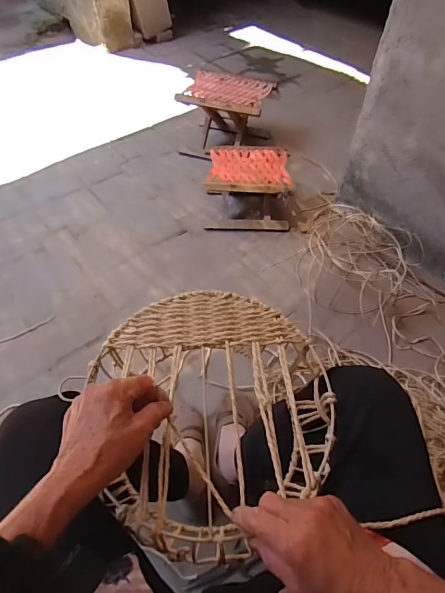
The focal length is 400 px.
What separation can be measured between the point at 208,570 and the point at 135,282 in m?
0.758

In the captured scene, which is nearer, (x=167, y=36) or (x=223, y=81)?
(x=223, y=81)

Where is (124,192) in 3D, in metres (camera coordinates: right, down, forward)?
(-0.363, -0.384, 1.491)

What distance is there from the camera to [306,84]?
7.067 feet

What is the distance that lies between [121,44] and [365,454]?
8.474ft

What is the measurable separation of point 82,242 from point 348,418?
1.083 meters

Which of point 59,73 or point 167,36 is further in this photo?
point 167,36

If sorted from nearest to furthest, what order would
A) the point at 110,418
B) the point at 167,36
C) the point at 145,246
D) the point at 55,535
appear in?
the point at 55,535 < the point at 110,418 < the point at 145,246 < the point at 167,36

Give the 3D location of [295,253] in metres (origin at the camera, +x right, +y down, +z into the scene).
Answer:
(0.233, -0.138, 1.292)

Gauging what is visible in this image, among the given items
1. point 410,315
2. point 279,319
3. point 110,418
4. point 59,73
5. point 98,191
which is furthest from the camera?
point 59,73

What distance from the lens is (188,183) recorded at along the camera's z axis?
4.948 feet

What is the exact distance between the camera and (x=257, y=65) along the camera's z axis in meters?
2.360

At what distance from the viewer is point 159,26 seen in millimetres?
2404

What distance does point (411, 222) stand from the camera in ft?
4.086

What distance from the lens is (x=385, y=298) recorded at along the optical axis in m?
1.183

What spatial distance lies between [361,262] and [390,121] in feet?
1.405

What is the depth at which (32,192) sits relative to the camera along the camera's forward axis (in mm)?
1480

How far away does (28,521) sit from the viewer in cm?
28.6

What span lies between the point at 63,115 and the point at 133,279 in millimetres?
1152

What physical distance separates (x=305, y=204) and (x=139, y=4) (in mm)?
1697

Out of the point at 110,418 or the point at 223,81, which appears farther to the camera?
the point at 223,81

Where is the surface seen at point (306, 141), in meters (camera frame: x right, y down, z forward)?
(0.362, -0.669, 1.750)

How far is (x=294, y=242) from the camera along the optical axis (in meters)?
1.381
